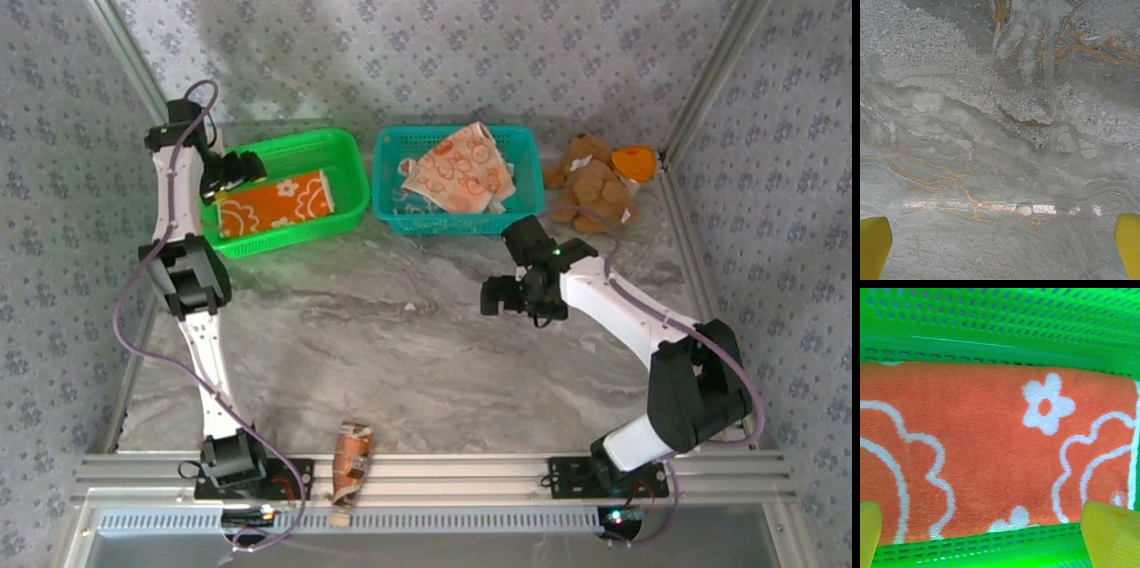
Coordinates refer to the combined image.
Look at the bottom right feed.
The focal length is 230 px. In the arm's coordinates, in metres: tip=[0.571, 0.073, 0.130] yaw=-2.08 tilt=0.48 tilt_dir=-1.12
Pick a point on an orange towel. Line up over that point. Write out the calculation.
Orange towel: at (981, 451)
Going straight down, the gripper lands at: (949, 470)
Error right in the picture ≈ 0.024 m
Error up in the picture ≈ 0.014 m
Picture right, in the arm's axes = (cos(yaw), sin(yaw)) = (cos(-2.08), sin(-2.08)) = (-0.487, -0.873)
Picture up, in the arm's axes = (-sin(yaw), cos(yaw)) = (0.873, -0.487)
Move = error right × picture right + error up × picture up = 0.024 × (-0.487, -0.873) + 0.014 × (0.873, -0.487) = (0.001, -0.028) m
New position = tip + move = (0.571, 0.073) + (0.001, -0.028) = (0.572, 0.045) m
Distance to move = √(0.001² + (-0.028)²) = 0.028 m
Lined up before the move (within 0.02 m)? 0.028 ≥ 0.02, so no
